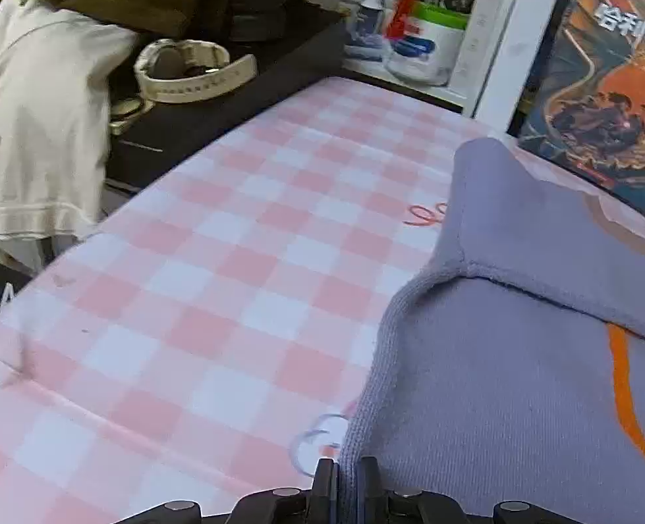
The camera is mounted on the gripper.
1. what is distance between the point at (352, 386) and the point at (70, 190)
In centimetres, please. Digits only.
26.8
2. what is distance between the point at (49, 102) and the point at (122, 253)
In centimetres, please. Digits only.
17.1
3. what is distance between the point at (7, 30) and the point at (397, 242)
In centimetres, please. Digits only.
38.7
4. How far does the point at (290, 298) lie from the point of view of this shot? In centimetres, please. Digits only.
23.9
